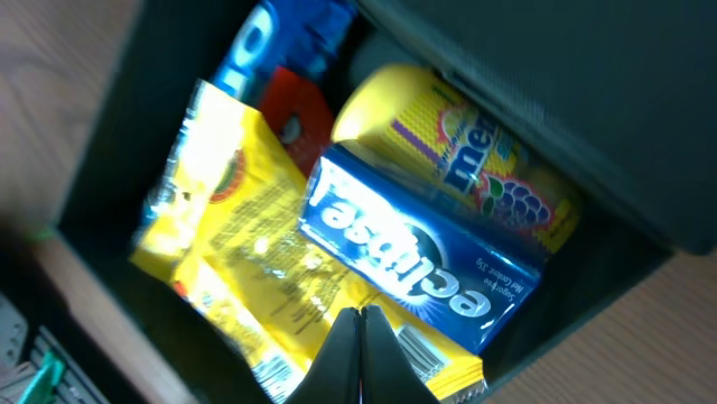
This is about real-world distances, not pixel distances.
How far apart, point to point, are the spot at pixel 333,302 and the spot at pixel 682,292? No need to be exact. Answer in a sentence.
The distance of the spot at pixel 333,302 from the spot at pixel 682,292 is about 6 in.

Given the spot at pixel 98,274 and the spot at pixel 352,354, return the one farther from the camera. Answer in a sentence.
Of the spot at pixel 98,274 and the spot at pixel 352,354, the more distant from the viewpoint is the spot at pixel 98,274.

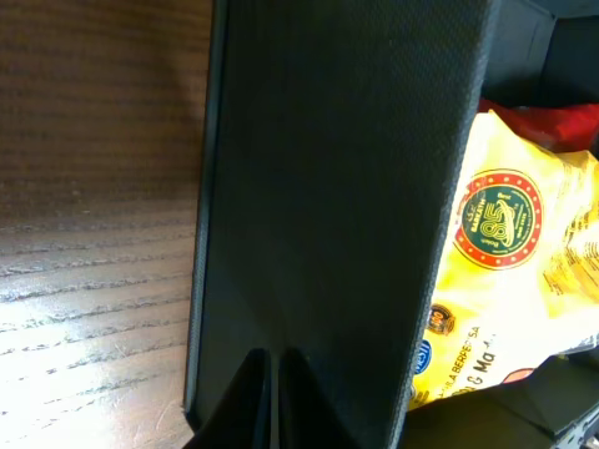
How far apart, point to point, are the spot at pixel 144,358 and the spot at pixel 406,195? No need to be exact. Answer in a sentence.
The distance of the spot at pixel 144,358 from the spot at pixel 406,195 is about 4 in.

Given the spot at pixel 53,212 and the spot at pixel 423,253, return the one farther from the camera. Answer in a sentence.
Of the spot at pixel 53,212 and the spot at pixel 423,253, the more distant from the viewpoint is the spot at pixel 53,212.

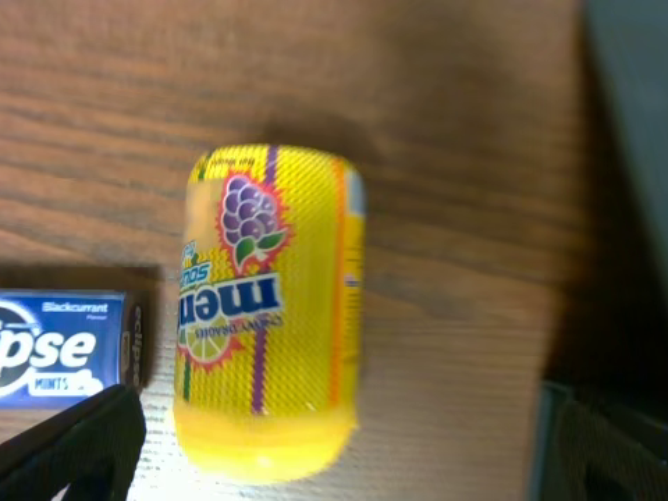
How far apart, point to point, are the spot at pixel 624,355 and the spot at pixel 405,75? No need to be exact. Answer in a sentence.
The distance of the spot at pixel 624,355 from the spot at pixel 405,75 is about 6 in.

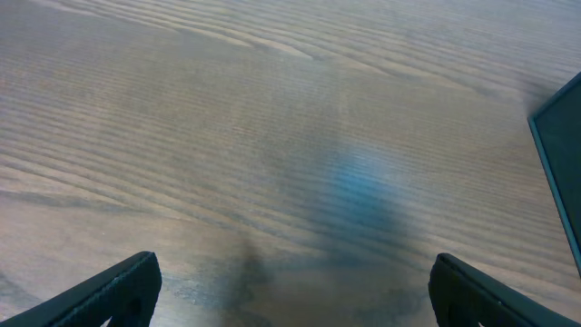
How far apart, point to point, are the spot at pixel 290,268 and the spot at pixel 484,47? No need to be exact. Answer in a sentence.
The distance of the spot at pixel 290,268 from the spot at pixel 484,47 is about 12 in.

